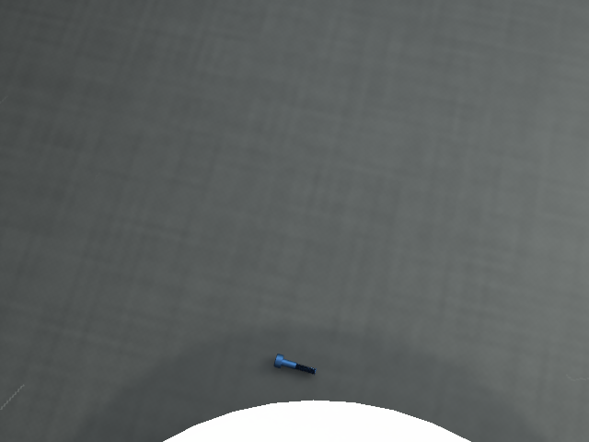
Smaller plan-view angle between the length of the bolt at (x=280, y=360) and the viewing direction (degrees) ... 71°
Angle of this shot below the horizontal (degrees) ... 70°
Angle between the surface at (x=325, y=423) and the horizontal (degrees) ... 40°
